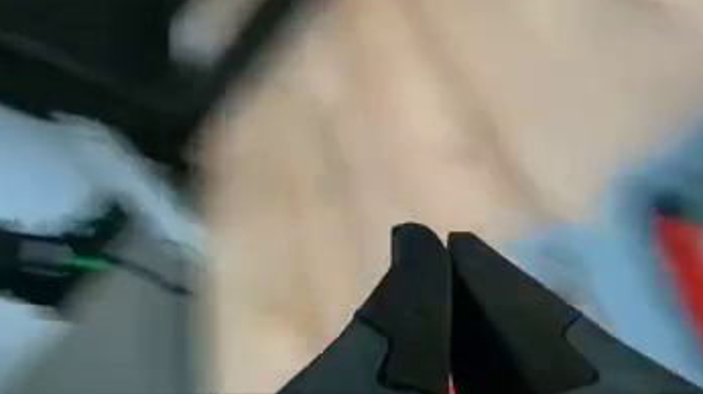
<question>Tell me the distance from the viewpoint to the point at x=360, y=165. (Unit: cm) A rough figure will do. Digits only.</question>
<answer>40</answer>
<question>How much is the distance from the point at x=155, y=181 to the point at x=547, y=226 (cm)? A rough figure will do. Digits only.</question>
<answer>37</answer>
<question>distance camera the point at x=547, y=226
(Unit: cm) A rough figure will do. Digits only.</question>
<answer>28</answer>
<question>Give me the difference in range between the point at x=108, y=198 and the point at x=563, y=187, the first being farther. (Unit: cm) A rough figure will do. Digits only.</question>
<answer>41</answer>
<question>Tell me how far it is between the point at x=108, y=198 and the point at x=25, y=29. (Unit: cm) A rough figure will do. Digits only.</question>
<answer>23</answer>
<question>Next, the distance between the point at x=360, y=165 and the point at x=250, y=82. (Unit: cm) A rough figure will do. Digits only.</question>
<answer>19</answer>
